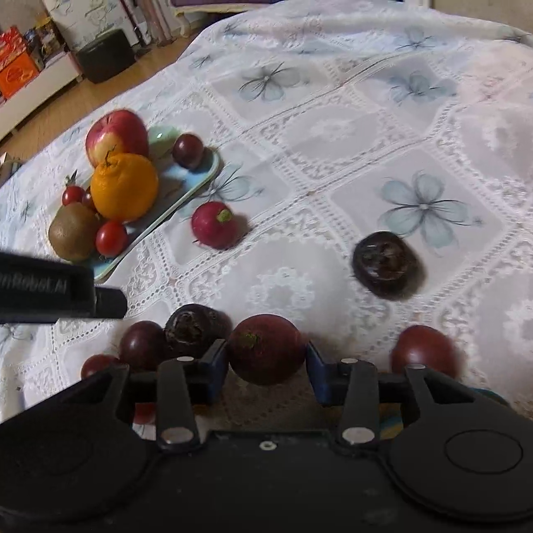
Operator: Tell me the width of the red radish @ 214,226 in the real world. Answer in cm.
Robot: 3.3 centimeters
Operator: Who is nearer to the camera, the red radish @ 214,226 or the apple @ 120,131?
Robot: The red radish, by the look of it.
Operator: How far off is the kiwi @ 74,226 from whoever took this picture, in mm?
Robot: The depth is 249 millimeters.
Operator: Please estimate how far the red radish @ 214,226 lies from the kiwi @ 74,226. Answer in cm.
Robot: They're about 14.7 centimeters apart.
